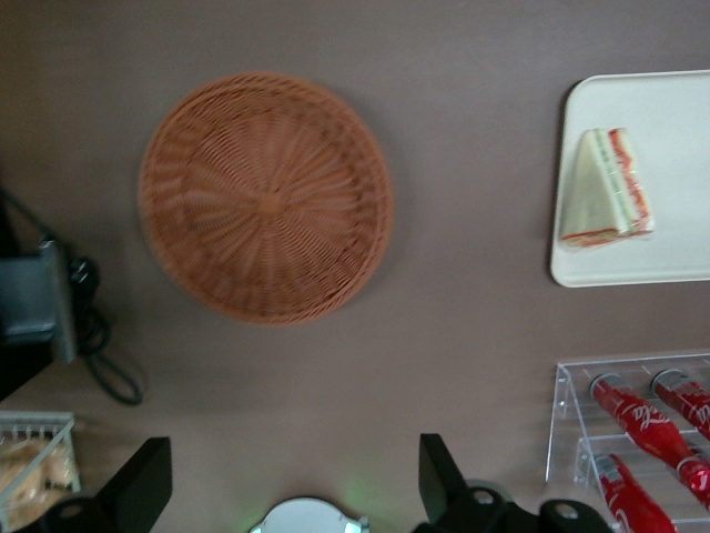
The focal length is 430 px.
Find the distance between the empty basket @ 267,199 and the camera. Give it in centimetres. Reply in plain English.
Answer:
Roughly 53.7cm from the viewpoint.
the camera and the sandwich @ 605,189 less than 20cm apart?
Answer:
No
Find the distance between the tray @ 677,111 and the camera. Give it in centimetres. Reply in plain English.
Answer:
Estimated at 51.9cm.
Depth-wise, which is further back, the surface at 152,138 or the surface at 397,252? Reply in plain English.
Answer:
The more distant is the surface at 397,252.
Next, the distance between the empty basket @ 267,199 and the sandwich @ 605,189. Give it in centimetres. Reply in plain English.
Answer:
Around 39.9cm.
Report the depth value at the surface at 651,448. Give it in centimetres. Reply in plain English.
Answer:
That's 52.2cm.
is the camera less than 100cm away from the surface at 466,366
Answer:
Yes
